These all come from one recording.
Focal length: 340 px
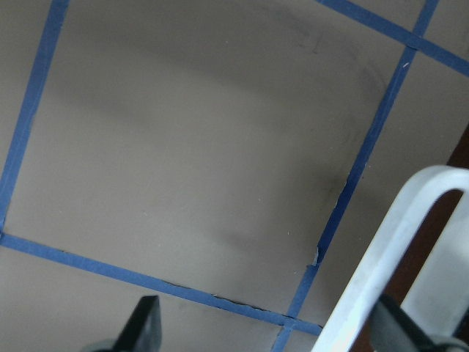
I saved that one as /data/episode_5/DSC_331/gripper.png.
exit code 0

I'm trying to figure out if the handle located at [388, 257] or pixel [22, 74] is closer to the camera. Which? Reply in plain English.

Going with the handle located at [388, 257].

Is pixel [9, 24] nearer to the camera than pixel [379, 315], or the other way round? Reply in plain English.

Looks like pixel [379, 315].

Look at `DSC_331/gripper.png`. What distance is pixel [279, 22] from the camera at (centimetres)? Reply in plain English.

Maybe 23.8 centimeters.

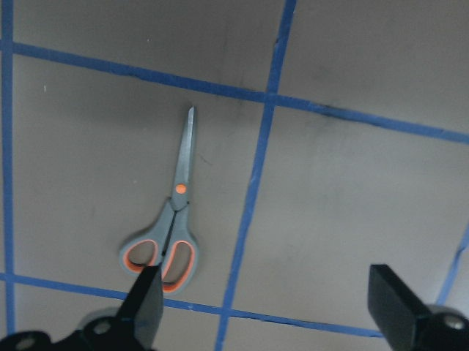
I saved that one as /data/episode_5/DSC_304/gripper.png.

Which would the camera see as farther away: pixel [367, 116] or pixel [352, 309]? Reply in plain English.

I think pixel [352, 309].

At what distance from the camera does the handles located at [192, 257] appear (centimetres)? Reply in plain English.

35.4 centimeters, roughly.

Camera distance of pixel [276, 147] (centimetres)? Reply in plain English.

About 33.0 centimeters from the camera.

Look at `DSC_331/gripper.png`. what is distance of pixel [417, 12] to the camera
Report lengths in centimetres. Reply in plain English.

It's about 24.9 centimeters away.

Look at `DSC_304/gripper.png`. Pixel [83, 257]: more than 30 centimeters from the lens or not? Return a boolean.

True

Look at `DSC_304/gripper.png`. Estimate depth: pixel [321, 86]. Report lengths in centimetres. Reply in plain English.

31.6 centimeters.

